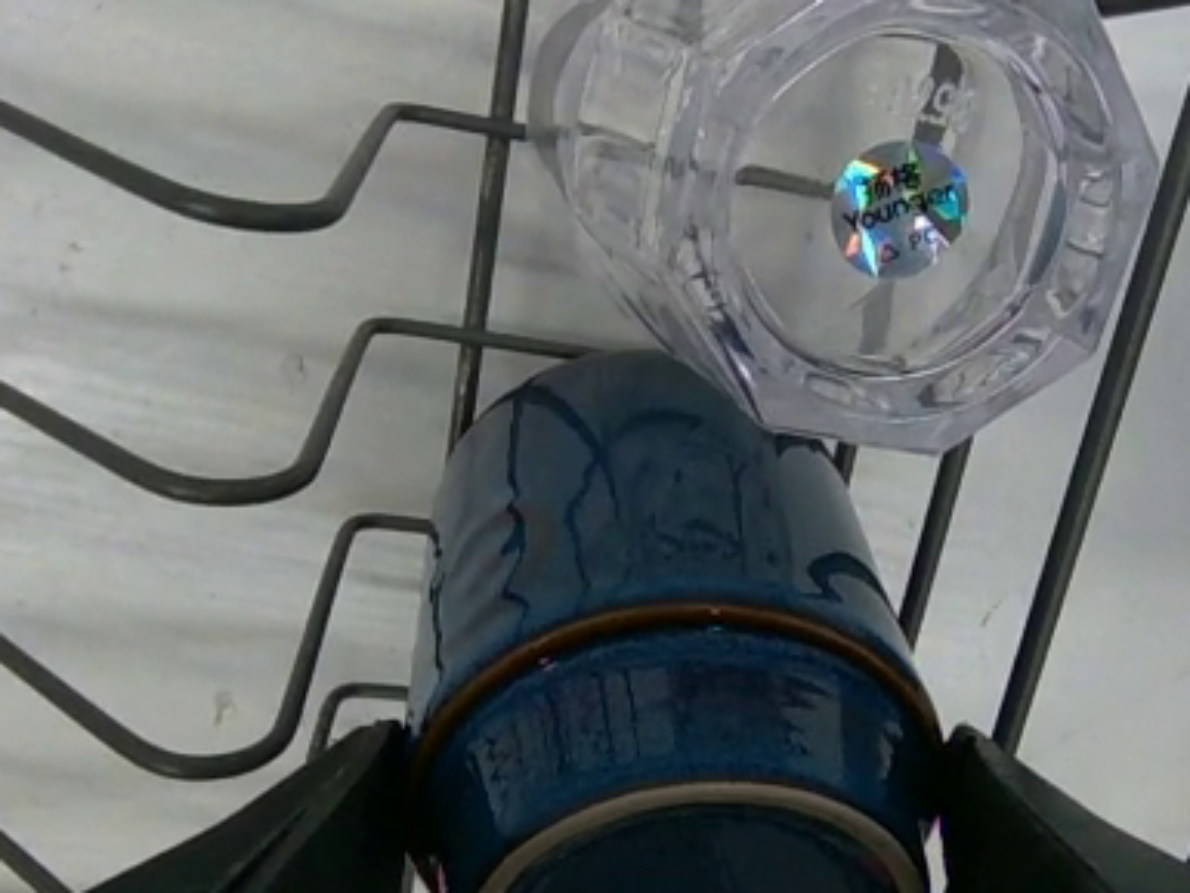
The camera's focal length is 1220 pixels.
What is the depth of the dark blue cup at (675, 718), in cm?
12.7
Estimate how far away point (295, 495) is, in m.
0.207
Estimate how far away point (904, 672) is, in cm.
12.5
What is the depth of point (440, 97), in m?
0.186
